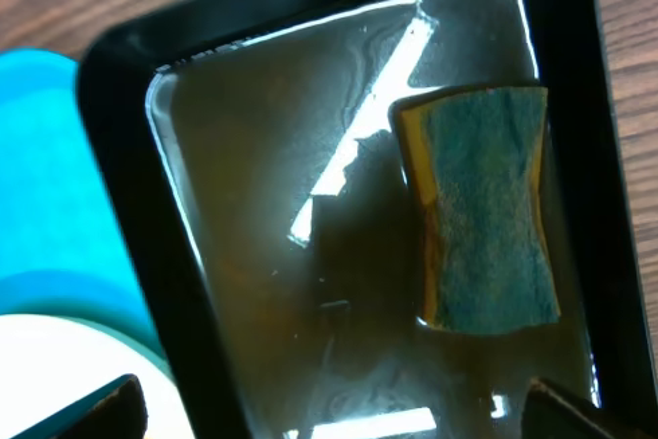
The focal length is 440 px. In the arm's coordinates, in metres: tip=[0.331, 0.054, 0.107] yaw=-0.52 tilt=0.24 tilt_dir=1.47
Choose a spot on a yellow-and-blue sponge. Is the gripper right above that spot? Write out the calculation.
Yellow-and-blue sponge: at (484, 208)
Spot straight below the gripper: (357, 265)
Gap right in the picture: about 0.050 m
Gap up in the picture: about 0.032 m
Picture right, in the arm's axes = (cos(yaw), sin(yaw)) = (cos(-0.52), sin(-0.52)) = (0.868, -0.497)
Picture up, in the arm's axes = (-sin(yaw), cos(yaw)) = (0.497, 0.868)
Move = gap right * picture right + gap up * picture up = 0.050 * (0.868, -0.497) + 0.032 * (0.497, 0.868) = (0.059, 0.003) m
Target = tip + move = (0.331, 0.054) + (0.059, 0.003) = (0.390, 0.057) m
Distance to move = sqrt(0.059^2 + 0.003^2) = 0.059 m
Lined up (within 0.02 m)? 0.059 >= 0.02, so no
